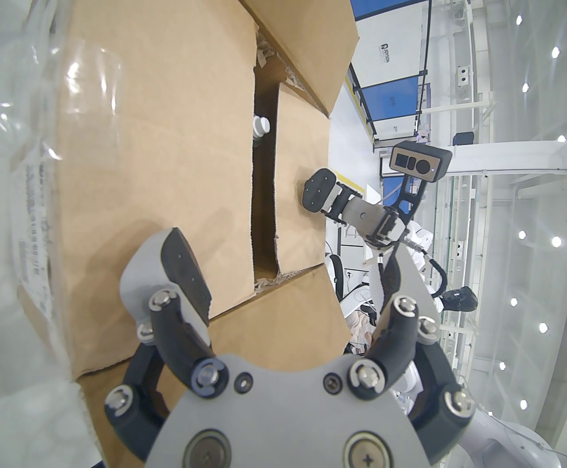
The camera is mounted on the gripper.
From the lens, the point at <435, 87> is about 171in away.
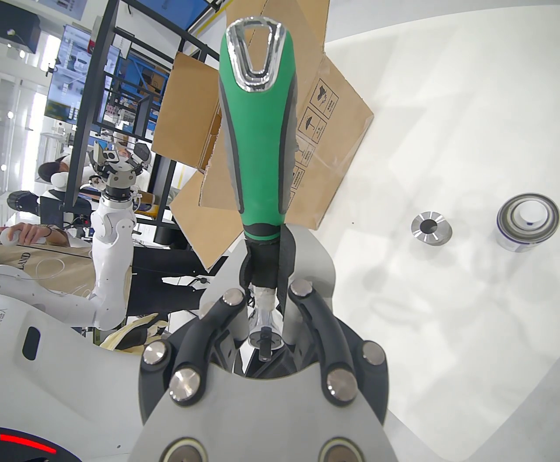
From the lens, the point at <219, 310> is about 3in away.
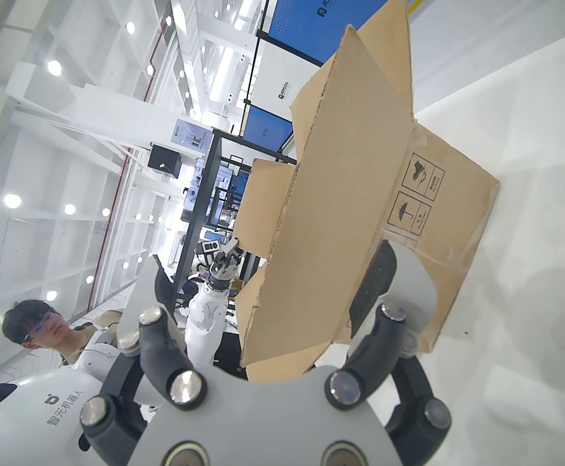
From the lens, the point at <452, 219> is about 9in away.
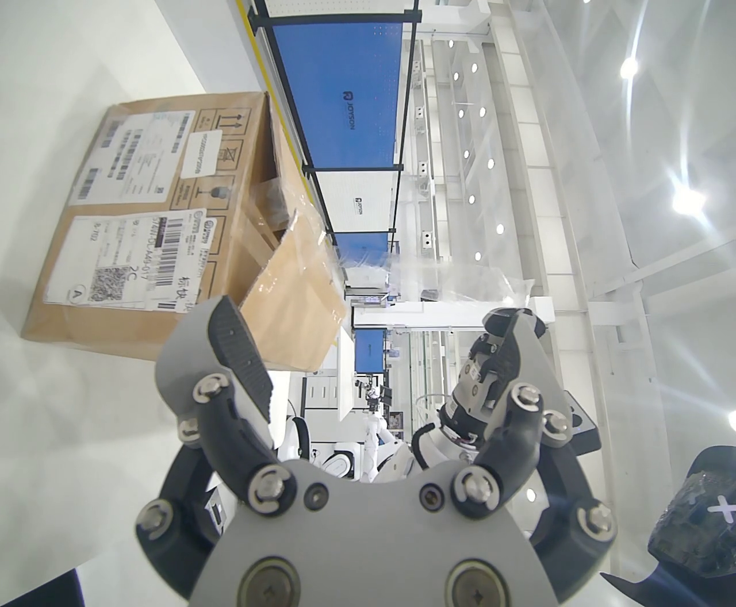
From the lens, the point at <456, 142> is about 267in away.
